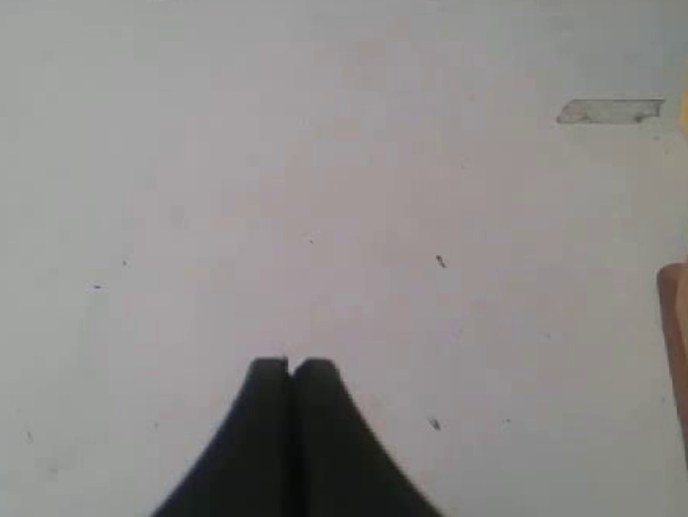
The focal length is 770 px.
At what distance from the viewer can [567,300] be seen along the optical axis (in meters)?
0.309

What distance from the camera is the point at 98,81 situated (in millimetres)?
432

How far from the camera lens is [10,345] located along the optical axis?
294 millimetres

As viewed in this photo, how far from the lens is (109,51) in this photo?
0.456 m

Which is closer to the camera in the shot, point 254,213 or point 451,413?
point 451,413

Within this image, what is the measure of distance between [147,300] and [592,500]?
0.175 m

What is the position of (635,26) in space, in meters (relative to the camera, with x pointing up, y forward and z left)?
(0.135, 0.459, -0.168)

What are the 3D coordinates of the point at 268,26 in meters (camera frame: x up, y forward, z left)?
(0.145, 0.473, 0.047)

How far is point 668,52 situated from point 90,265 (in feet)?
1.074

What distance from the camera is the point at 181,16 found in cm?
48.5

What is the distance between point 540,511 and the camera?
24.8cm

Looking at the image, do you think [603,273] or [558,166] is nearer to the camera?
[603,273]

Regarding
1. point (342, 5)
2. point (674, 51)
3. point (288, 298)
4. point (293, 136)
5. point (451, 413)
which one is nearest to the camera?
point (451, 413)

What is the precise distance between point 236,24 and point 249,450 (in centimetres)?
42.5

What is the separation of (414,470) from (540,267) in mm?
107

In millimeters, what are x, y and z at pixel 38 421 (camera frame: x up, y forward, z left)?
(-57, 270, 107)

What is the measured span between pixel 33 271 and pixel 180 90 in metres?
0.147

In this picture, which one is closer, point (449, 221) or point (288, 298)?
point (288, 298)

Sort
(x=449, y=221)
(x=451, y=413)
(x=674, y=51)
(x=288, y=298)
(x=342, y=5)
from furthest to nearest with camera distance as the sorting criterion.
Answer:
(x=342, y=5) → (x=674, y=51) → (x=449, y=221) → (x=288, y=298) → (x=451, y=413)

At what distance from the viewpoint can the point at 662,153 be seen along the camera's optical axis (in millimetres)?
374

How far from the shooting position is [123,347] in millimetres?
293

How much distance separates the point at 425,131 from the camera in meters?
0.390

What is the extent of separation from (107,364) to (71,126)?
0.548 ft
